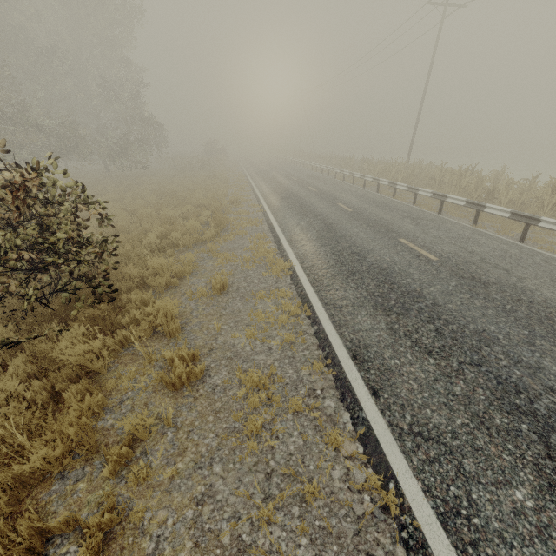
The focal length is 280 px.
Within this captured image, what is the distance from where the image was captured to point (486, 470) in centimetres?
273

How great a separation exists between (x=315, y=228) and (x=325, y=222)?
87 centimetres

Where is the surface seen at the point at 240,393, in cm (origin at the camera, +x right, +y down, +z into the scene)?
(-51, 158, 379)

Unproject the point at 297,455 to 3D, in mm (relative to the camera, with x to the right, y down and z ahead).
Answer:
(211, 1915, 2996)

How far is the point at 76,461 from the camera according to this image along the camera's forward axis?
310cm

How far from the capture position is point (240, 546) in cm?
241

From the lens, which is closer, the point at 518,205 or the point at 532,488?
the point at 532,488

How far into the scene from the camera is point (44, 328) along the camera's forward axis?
16.7 feet

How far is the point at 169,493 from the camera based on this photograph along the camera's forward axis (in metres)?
2.77

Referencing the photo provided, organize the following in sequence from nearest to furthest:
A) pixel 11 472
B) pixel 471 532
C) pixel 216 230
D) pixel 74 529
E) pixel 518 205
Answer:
pixel 471 532
pixel 74 529
pixel 11 472
pixel 216 230
pixel 518 205

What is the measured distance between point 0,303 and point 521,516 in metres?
8.10

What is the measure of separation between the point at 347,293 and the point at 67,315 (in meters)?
5.74

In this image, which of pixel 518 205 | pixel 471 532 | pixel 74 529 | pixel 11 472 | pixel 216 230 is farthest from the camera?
pixel 518 205

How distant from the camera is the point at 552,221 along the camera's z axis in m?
8.01

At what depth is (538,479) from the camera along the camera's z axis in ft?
8.66

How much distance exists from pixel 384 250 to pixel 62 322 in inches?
312

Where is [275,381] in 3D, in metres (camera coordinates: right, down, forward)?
(-0.03, 1.50, 4.02)

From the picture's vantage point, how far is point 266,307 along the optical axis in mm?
5844

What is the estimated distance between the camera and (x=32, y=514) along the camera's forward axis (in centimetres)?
244

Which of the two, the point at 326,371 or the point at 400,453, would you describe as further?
the point at 326,371

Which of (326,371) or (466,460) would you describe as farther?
(326,371)

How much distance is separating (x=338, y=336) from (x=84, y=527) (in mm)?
3737

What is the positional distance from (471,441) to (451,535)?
100cm
